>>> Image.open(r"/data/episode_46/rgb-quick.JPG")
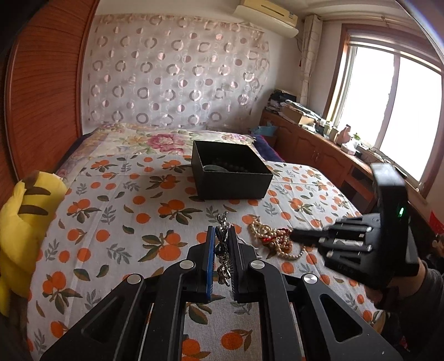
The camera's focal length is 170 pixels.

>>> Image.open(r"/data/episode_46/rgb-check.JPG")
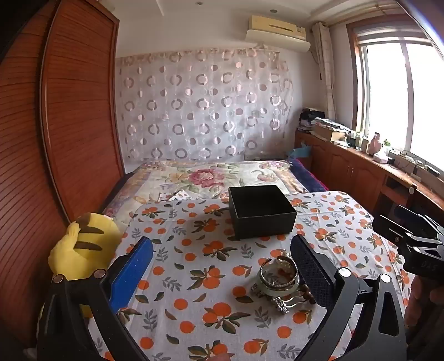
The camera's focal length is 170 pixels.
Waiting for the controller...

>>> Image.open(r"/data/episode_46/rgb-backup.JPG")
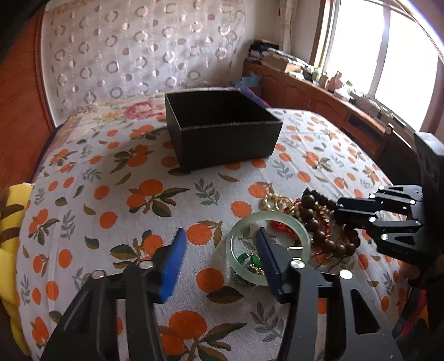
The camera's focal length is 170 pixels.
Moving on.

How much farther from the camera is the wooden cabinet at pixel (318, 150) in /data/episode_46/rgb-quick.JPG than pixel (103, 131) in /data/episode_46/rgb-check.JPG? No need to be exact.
19 inches.
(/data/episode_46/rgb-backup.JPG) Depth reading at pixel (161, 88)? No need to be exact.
66 inches.
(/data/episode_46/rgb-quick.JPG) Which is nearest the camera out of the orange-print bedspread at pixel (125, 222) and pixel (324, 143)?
The orange-print bedspread at pixel (125, 222).
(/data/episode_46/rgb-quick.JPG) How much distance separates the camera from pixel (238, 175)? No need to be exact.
11 inches.
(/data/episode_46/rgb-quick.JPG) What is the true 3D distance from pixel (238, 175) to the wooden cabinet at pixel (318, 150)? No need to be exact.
58 inches.
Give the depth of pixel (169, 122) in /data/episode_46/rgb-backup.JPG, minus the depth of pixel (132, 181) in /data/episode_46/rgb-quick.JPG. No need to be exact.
-3 inches.
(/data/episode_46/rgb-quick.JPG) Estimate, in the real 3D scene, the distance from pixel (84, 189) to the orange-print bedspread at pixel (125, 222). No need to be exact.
5 inches.
